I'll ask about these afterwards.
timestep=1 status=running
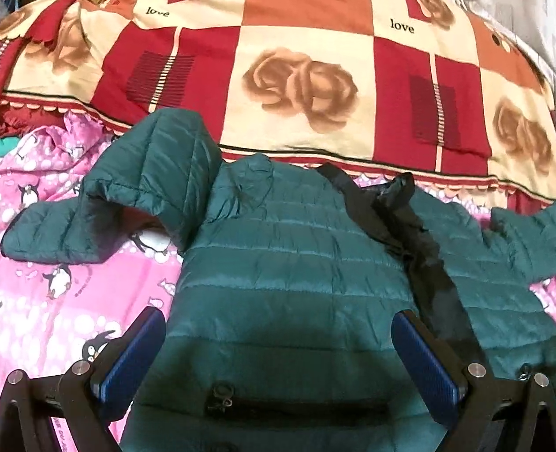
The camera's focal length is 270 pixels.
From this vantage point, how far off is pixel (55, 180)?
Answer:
about 13.3 inches
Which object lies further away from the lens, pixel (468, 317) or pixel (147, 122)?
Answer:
pixel (147, 122)
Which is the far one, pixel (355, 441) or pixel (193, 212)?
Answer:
pixel (193, 212)
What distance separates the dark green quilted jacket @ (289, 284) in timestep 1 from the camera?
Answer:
about 8.2 inches
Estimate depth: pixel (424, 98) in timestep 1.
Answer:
about 17.2 inches
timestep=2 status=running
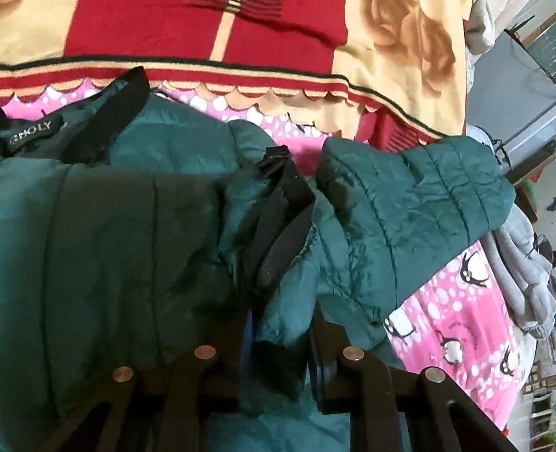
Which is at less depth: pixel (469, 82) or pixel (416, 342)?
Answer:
pixel (416, 342)
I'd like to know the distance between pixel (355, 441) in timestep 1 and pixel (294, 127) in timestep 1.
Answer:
about 17.6 inches
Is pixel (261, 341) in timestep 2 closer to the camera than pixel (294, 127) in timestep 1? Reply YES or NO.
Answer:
YES
